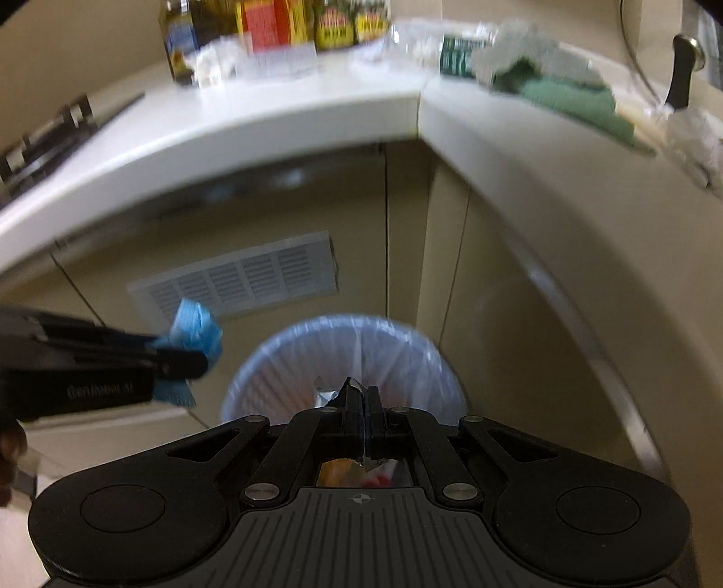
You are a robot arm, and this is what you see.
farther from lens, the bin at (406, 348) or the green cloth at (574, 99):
The bin
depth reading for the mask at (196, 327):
21cm
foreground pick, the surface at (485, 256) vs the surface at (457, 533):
The surface at (457, 533)
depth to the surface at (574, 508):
5cm
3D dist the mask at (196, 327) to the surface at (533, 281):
22cm
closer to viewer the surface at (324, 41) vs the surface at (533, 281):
The surface at (533, 281)
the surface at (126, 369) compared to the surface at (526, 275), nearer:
The surface at (126, 369)
